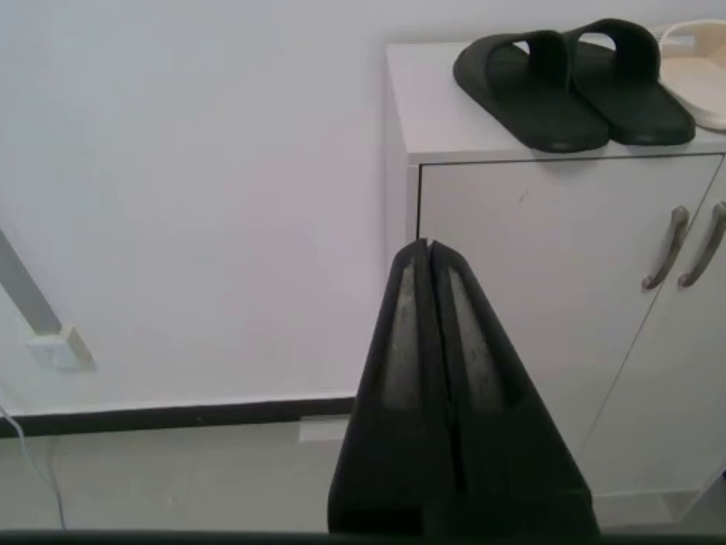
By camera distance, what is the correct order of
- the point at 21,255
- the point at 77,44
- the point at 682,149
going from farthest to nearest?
the point at 21,255 → the point at 77,44 → the point at 682,149

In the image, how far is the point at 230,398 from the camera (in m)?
1.081

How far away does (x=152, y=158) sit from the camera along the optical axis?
0.708 meters

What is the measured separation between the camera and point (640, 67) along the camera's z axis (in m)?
0.455

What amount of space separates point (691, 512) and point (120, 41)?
1.314m

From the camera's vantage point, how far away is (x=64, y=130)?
26.71 inches

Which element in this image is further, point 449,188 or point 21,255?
point 21,255

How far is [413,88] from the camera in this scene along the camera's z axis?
48.8cm

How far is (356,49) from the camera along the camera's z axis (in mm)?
629

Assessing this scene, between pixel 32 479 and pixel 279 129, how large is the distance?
0.927m

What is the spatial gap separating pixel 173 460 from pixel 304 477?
288 mm

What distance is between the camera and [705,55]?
0.503 meters

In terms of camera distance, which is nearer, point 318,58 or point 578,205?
point 578,205

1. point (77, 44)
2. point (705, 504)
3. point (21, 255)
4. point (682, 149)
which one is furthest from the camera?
point (705, 504)

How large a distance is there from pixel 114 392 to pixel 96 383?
0.043 metres

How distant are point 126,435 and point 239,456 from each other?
265 mm

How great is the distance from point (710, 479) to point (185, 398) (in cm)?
103.8

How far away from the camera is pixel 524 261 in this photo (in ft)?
1.515

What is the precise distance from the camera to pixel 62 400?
105.1 centimetres

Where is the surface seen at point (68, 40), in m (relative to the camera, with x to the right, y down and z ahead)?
(-0.356, -0.281, 0.609)

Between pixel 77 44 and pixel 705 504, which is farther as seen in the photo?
pixel 705 504

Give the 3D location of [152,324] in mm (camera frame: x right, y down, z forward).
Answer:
(-387, 97, 919)

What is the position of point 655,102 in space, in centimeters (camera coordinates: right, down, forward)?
(25.9, -15.0, 41.8)
